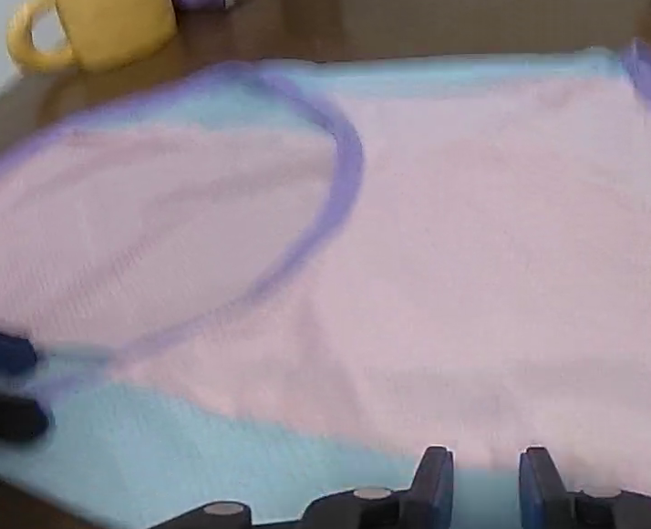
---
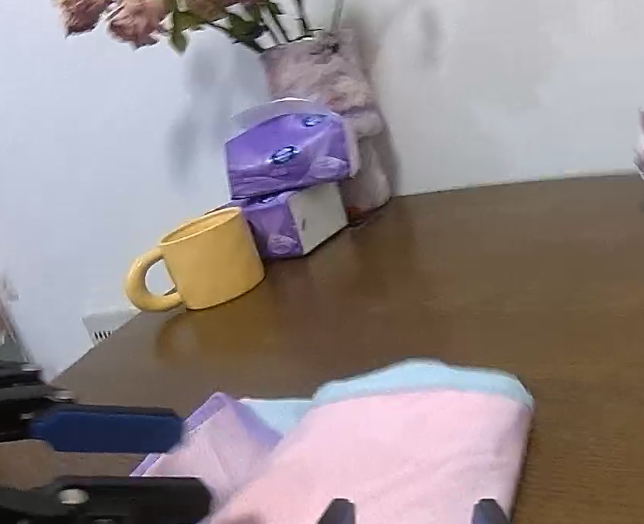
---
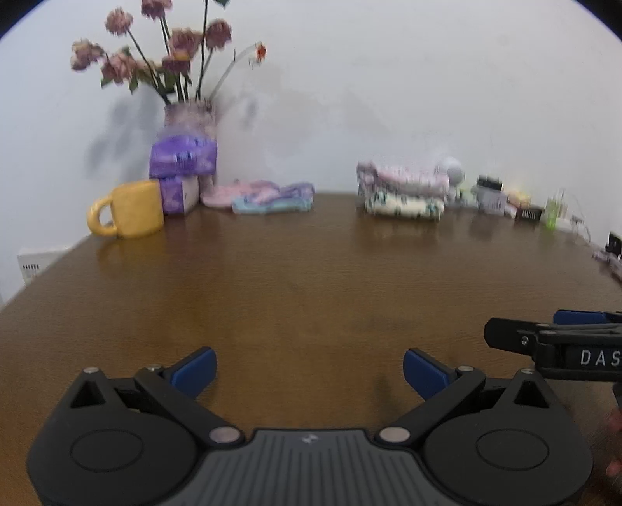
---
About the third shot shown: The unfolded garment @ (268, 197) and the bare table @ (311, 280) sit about 319 millimetres from each other.
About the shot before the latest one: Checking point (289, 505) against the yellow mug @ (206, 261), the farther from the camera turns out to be the yellow mug @ (206, 261).
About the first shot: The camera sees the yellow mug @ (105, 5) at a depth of 490 millimetres.
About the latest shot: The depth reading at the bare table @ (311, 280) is 292 millimetres.
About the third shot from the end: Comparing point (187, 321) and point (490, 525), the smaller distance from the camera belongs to point (490, 525).
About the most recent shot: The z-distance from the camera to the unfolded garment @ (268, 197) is 553 millimetres.
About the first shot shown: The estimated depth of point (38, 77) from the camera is 548 millimetres.
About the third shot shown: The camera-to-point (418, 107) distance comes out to 652 millimetres.
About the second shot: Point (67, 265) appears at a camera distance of 1359 millimetres.
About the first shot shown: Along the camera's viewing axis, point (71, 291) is 272 millimetres out.
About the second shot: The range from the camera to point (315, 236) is 652 millimetres.
